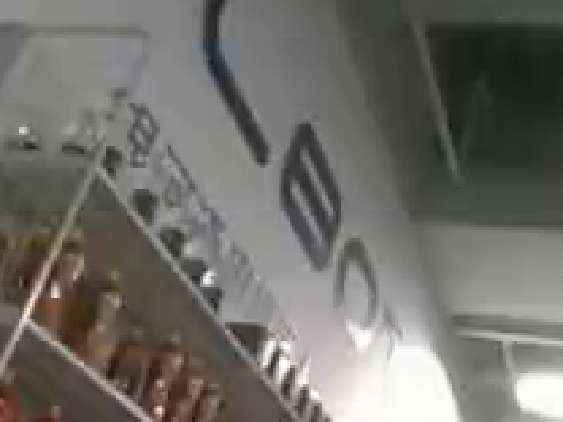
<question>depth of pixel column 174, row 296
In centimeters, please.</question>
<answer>217.7 centimeters</answer>
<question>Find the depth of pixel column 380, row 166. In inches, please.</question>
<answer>176.6 inches</answer>
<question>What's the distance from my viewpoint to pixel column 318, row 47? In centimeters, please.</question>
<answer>372.0 centimeters</answer>
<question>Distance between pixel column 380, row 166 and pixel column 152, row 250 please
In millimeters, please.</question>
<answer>2629 millimeters</answer>
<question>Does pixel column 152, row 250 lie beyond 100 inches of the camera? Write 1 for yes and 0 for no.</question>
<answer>0</answer>
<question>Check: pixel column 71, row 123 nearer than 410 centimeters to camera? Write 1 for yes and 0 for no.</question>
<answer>1</answer>
